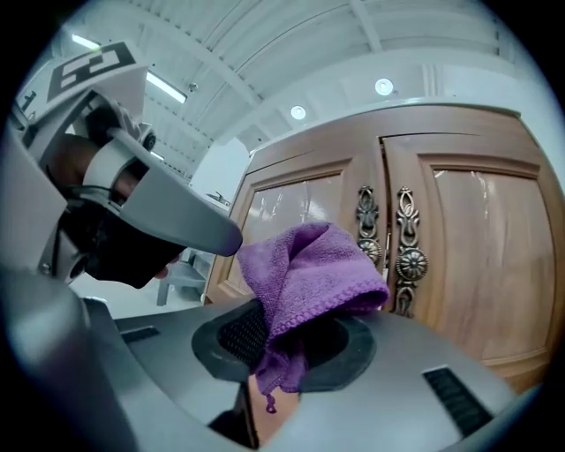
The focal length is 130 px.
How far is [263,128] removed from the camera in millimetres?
3797

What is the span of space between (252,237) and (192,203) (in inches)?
6.18

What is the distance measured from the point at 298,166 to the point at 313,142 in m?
0.053

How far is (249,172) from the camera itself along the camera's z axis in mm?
293

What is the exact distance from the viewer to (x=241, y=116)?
84.15 inches

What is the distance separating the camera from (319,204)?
161 millimetres

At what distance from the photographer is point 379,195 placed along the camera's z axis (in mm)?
112

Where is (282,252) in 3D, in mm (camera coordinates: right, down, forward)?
(-2, 18, 99)

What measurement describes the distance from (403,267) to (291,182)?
0.177 metres

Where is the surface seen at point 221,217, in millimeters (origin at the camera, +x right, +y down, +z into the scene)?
(-40, -6, 78)

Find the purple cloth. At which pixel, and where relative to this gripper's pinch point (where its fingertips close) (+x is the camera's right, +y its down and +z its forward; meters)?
(309, 274), offset (0.023, -0.022, -0.024)

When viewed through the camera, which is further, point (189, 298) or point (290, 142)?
point (189, 298)

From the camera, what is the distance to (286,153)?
231mm

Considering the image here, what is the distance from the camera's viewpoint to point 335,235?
0.103m

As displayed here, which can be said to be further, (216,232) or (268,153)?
(268,153)

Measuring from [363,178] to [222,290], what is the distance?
0.266m

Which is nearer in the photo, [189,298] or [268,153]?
[268,153]

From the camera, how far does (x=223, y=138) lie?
99.28 inches
